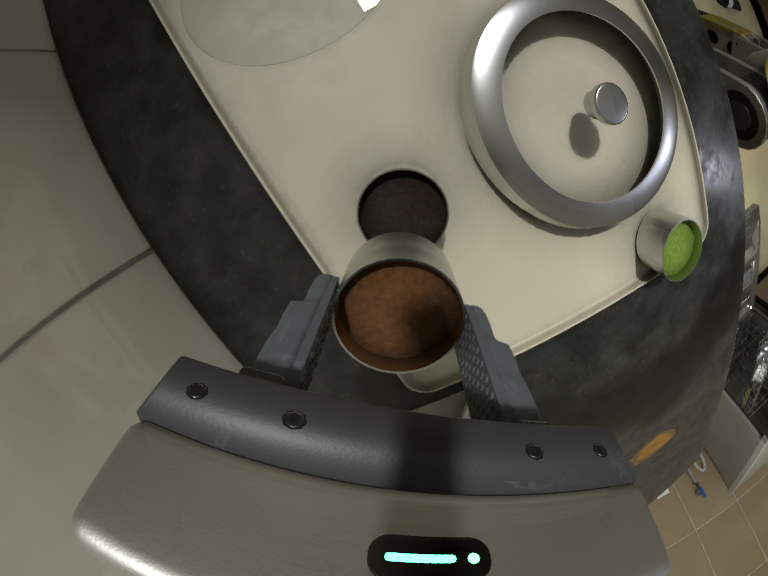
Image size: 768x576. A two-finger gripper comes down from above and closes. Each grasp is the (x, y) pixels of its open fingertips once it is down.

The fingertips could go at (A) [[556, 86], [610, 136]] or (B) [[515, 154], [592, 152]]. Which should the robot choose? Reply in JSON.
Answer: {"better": "A", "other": "misses"}

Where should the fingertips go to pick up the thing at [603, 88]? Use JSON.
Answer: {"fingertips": [[581, 71], [595, 138]]}

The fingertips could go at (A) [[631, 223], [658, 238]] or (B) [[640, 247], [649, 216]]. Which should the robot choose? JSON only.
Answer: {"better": "A", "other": "too_narrow"}

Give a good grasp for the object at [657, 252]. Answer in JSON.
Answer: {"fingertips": [[639, 271], [660, 197]]}

